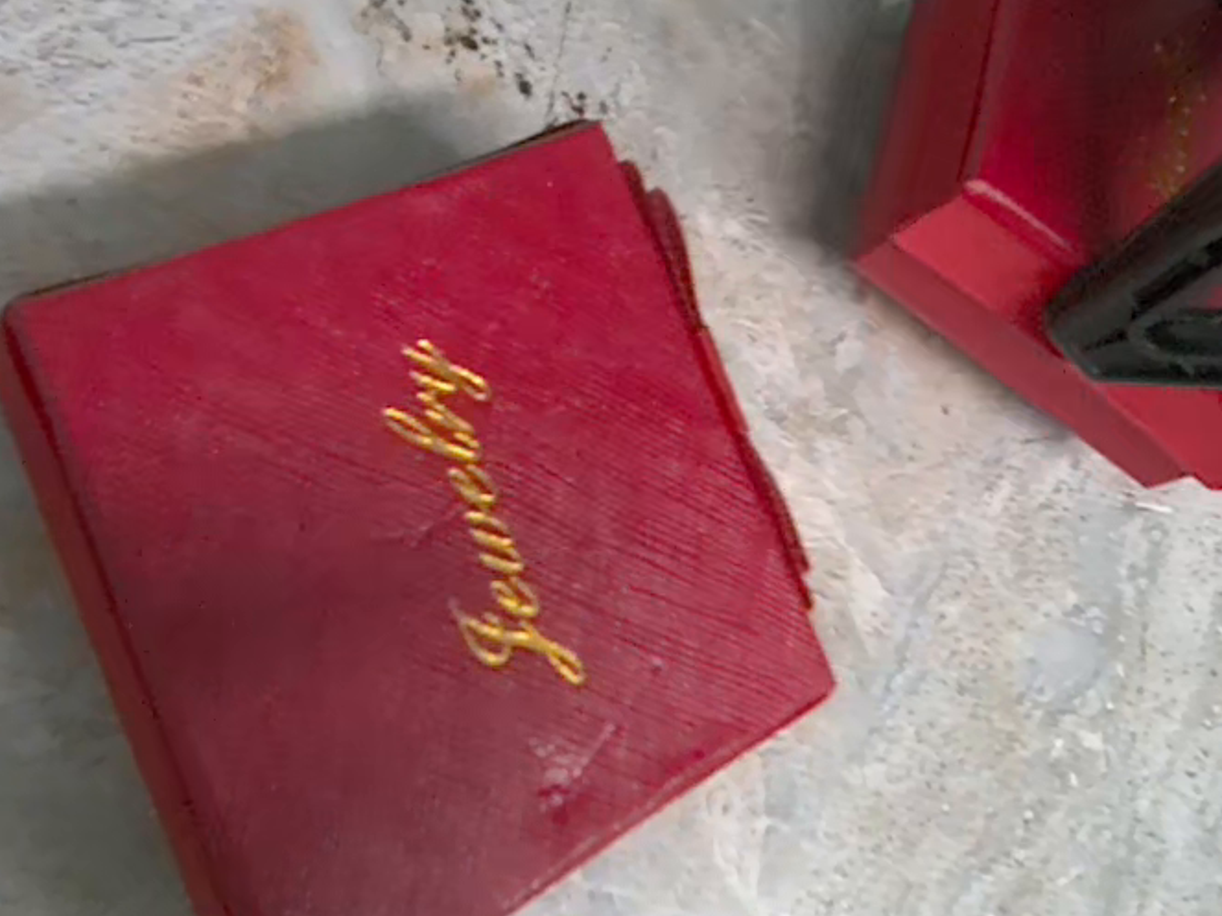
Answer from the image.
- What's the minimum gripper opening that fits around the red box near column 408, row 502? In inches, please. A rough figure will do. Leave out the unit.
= 3
